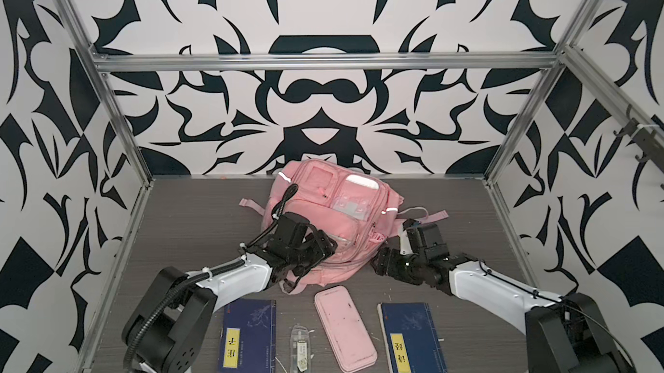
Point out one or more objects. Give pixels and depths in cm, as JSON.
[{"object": "clear plastic packet", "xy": [299, 337], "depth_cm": 88.5}, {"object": "pink pencil case", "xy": [352, 346], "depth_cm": 85.6}]
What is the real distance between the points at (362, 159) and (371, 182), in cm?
11.2
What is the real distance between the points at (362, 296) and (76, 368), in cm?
72.8
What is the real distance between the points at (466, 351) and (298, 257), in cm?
46.4
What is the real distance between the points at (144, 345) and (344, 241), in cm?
62.3
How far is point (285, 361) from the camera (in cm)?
85.6
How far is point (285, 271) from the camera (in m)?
0.725
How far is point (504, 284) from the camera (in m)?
0.567
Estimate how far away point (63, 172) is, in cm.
85.9
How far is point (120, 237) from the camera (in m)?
1.143
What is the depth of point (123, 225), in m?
1.172
